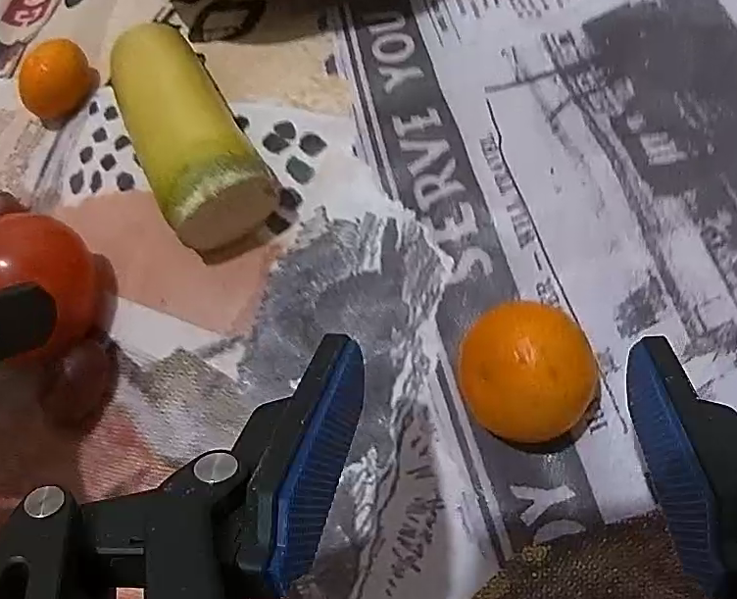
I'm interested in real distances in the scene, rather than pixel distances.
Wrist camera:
Euclidean distance the spot at <559, 163> to the spot at <25, 332>	16 centimeters
which nearer the spot at <236, 269> or the spot at <603, 241>	the spot at <603, 241>
closer: the spot at <25, 332> or the spot at <213, 365>	the spot at <25, 332>
camera-nearest of the spot at <183, 486> and the spot at <559, 163>	the spot at <183, 486>
the spot at <663, 63> depth from viewpoint	18 centimeters
